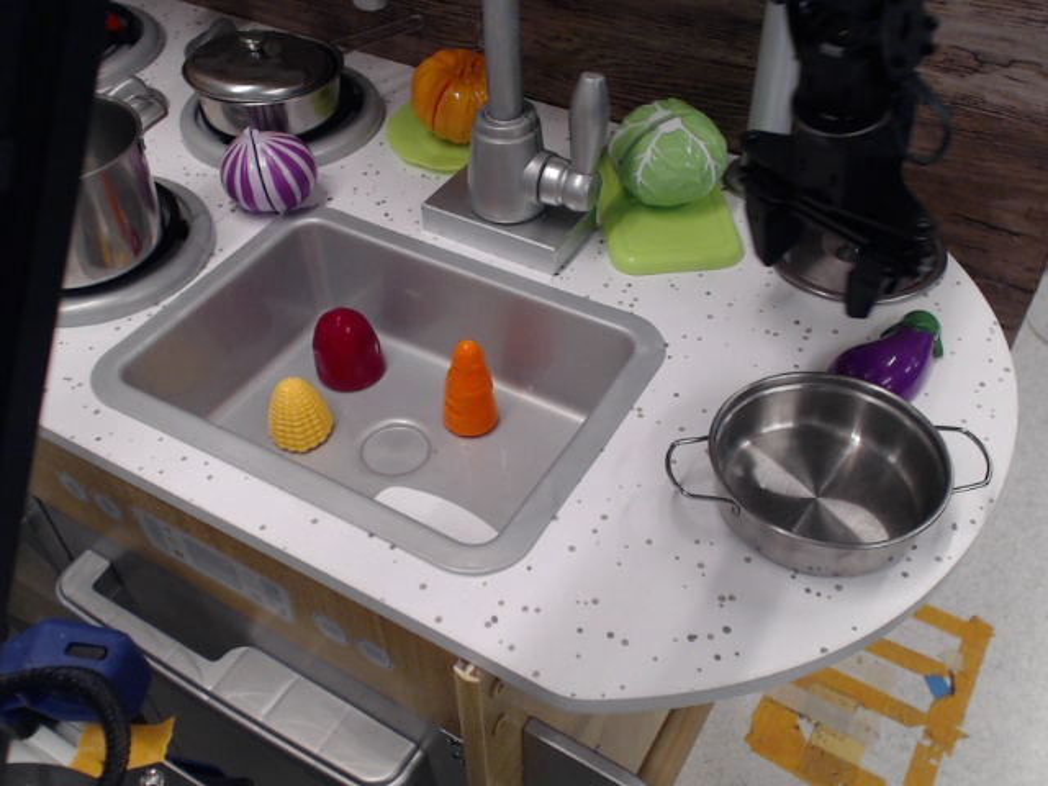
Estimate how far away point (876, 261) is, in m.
0.436
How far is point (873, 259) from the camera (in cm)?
43.7
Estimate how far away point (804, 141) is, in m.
0.427
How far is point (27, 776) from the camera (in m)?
0.262
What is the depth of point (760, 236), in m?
0.495
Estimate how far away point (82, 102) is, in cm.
14.8
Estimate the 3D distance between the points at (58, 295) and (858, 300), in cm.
38.6
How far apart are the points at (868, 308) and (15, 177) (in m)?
0.397
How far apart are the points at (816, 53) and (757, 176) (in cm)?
9.3
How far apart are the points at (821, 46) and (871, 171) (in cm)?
7.3
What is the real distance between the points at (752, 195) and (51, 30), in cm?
38.3
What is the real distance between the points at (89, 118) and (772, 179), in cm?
37.6
